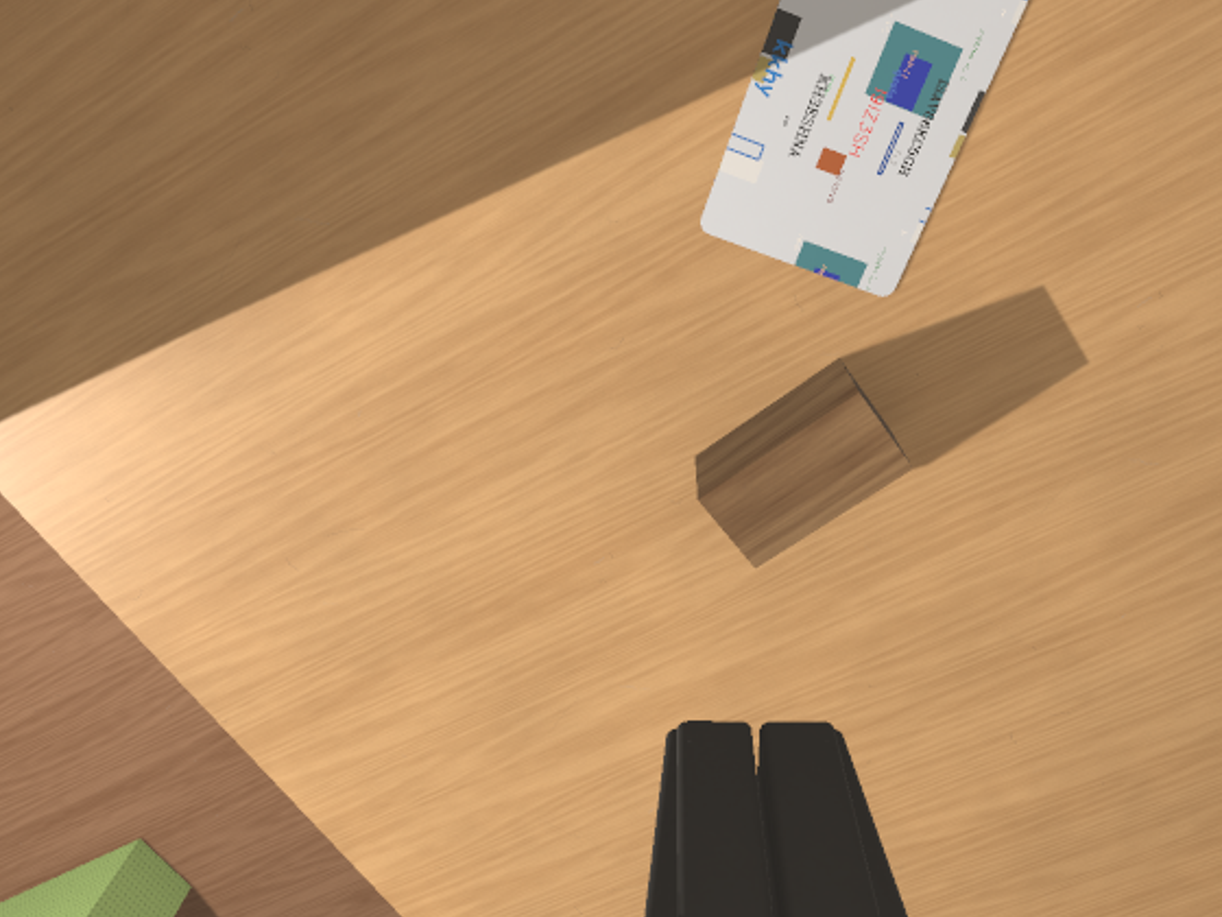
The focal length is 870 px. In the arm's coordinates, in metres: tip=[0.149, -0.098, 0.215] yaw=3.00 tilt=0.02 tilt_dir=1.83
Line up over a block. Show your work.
Block: at (797, 463)
Spot straight below the gripper: (707, 373)
Offset right in the picture ≈ 0.022 m
Offset up in the picture ≈ -0.014 m
Picture right, in the arm's axes = (cos(yaw), sin(yaw)) = (cos(3.00), sin(3.00)) = (-0.990, 0.141)
Picture up, in the arm's axes = (-sin(yaw), cos(yaw)) = (-0.141, -0.990)
Move = offset right × picture right + offset up × picture up = 0.022 × (-0.990, 0.141) + (-0.014) × (-0.141, -0.990) = (-0.020, 0.017) m
Target = tip + move = (0.149, -0.098) + (-0.020, 0.017) = (0.129, -0.081) m
Distance to move = √((-0.020)² + 0.017²) = 0.026 m
Lined up before the move (within 0.02 m)? 0.026 ≥ 0.02, so no
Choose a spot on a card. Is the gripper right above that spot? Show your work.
Card: at (869, 86)
Spot straight below the gripper: (707, 373)
Offset right in the picture ≈ 0.037 m
Offset up in the picture ≈ 0.073 m
Picture right, in the arm's axes = (cos(yaw), sin(yaw)) = (cos(3.00), sin(3.00)) = (-0.990, 0.141)
Picture up, in the arm's axes = (-sin(yaw), cos(yaw)) = (-0.141, -0.990)
Move = offset right × picture right + offset up × picture up = 0.037 × (-0.990, 0.141) + 0.073 × (-0.141, -0.990) = (-0.047, -0.067) m
Target = tip + move = (0.149, -0.098) + (-0.047, -0.067) = (0.102, -0.165) m
Distance to move = √((-0.047)² + (-0.067)²) = 0.082 m
Lined up (within 0.02 m)? 0.082 ≥ 0.02, so no
